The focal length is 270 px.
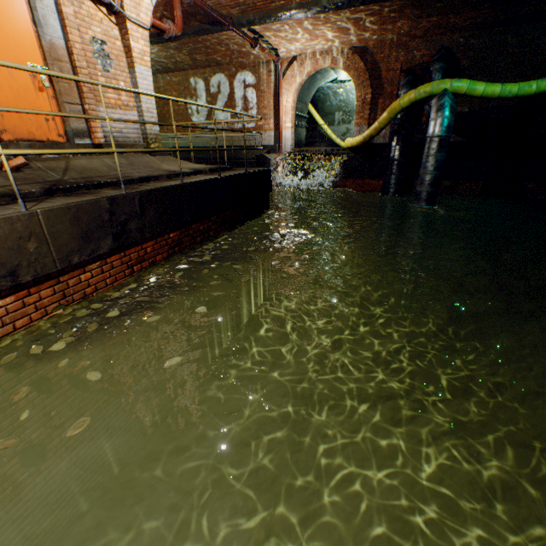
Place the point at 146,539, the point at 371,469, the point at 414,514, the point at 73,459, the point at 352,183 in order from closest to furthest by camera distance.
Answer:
the point at 73,459 → the point at 146,539 → the point at 414,514 → the point at 371,469 → the point at 352,183

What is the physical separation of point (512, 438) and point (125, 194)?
8802 millimetres

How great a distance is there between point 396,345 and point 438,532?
4910mm

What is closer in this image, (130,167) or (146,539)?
(146,539)

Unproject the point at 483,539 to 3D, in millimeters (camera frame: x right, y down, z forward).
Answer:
(3472, 4402, 4508)

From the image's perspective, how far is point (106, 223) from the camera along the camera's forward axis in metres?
3.59

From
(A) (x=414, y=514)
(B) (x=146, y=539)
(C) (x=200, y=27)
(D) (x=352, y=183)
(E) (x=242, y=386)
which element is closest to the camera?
(B) (x=146, y=539)

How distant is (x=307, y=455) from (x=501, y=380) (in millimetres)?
5748

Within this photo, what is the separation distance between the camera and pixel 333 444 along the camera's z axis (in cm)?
589

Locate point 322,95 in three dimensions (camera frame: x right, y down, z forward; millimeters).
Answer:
(3825, -13632, 20922)

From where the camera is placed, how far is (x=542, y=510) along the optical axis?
477 centimetres

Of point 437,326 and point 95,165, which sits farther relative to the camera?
point 437,326

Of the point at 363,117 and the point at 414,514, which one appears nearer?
the point at 414,514

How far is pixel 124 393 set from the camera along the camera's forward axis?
4379 mm

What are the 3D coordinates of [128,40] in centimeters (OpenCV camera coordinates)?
(-303, -487, 572)

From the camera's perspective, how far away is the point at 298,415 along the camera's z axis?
6.31 metres

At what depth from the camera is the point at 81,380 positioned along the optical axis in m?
3.66

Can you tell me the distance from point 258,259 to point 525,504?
7677 millimetres

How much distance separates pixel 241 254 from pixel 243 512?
5.36m

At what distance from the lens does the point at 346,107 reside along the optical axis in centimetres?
2080

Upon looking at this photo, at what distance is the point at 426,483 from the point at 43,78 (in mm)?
9986

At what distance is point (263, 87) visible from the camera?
13844 mm

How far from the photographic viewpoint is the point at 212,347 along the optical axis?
6.68 m
